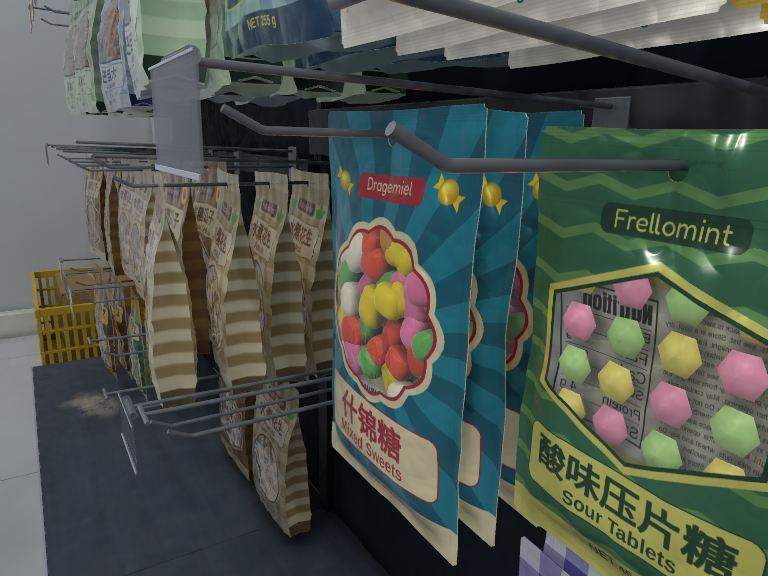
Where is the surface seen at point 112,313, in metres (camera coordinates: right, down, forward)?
(-0.608, 0.057, 1.281)

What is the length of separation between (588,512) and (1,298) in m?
2.317

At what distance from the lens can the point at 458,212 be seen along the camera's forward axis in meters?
0.256

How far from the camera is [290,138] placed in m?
0.909

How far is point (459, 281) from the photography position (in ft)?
0.855

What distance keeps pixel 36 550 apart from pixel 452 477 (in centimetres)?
105.9

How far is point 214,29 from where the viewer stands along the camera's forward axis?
0.413m

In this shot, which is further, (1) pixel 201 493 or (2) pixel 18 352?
(2) pixel 18 352

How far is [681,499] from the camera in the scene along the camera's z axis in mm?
211

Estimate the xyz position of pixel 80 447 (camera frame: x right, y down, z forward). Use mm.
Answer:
(-584, 307, 1101)

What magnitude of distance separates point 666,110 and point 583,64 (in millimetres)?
105

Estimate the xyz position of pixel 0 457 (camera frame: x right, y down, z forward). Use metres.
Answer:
(-0.882, 0.390, 1.316)

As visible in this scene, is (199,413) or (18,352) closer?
(199,413)

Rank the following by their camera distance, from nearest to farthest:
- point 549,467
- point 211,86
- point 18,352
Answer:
1. point 549,467
2. point 211,86
3. point 18,352

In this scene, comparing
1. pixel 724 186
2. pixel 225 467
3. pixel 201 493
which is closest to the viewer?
pixel 724 186

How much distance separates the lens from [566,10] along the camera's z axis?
175mm

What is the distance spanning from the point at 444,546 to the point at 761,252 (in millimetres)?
206

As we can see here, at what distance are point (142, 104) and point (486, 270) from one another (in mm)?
697

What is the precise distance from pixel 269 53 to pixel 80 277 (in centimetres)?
176.6

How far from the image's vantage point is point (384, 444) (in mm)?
317

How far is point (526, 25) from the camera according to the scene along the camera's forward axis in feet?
0.424

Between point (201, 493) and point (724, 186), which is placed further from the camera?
point (201, 493)

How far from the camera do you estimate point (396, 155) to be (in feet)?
0.967
